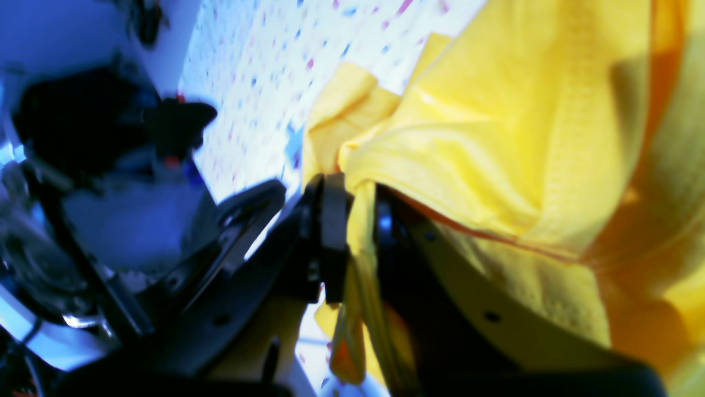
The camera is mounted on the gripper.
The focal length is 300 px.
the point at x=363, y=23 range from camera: 0.26 m.
